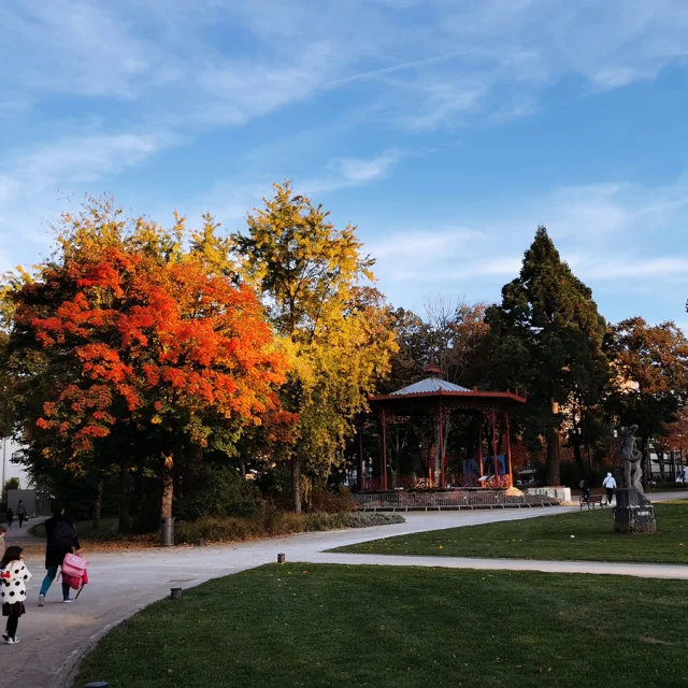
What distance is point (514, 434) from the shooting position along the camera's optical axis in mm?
56469

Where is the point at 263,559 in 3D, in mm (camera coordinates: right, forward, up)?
(-2035, 19859, -5476)

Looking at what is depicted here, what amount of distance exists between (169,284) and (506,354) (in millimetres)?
31382

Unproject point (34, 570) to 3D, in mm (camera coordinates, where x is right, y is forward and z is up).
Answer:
(-7809, 19750, -5717)

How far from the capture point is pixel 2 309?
1183 inches

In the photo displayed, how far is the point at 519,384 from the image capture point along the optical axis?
5188 cm

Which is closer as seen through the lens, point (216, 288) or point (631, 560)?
point (631, 560)

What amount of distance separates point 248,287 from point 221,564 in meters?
10.9

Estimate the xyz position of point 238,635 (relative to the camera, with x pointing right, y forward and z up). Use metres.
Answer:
(-1.33, 9.81, -3.66)

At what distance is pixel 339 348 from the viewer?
3256 centimetres

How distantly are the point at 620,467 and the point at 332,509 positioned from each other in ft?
51.1

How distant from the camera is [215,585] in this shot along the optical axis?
14406 millimetres

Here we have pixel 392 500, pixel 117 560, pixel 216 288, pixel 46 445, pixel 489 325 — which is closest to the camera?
pixel 117 560

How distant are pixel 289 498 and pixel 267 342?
10.9 meters

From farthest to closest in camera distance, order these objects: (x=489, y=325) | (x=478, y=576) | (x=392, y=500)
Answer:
(x=489, y=325) → (x=392, y=500) → (x=478, y=576)

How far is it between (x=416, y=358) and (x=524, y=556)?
40609 mm

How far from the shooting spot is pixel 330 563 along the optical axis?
57.0ft

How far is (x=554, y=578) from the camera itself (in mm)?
13125

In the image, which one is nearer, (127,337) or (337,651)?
(337,651)

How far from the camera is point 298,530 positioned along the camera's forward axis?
28.3 metres

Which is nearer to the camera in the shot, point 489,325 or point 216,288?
point 216,288

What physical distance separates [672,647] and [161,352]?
1951 cm

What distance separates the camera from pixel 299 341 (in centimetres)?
3278
